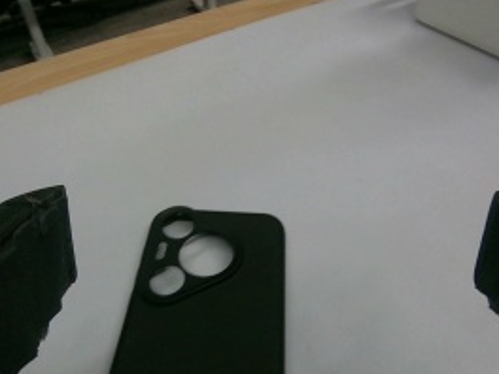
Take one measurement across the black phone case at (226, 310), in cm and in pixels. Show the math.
Physical size ≈ 7.6 cm
Endpoints: (127, 310), (284, 310)
Size in the image = 284 - 127 = 157 px
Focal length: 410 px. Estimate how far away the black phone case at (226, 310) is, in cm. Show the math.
Depth = focal length * physical size / size in the image = 410 * 7.6 / 157 = 19.8 cm
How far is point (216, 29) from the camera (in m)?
0.472
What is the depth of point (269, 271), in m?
0.214
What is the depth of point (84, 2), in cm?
200.9
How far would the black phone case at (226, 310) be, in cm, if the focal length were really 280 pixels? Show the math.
Depth = focal length * physical size / size in the image = 280 * 7.6 / 157 = 13.6 cm
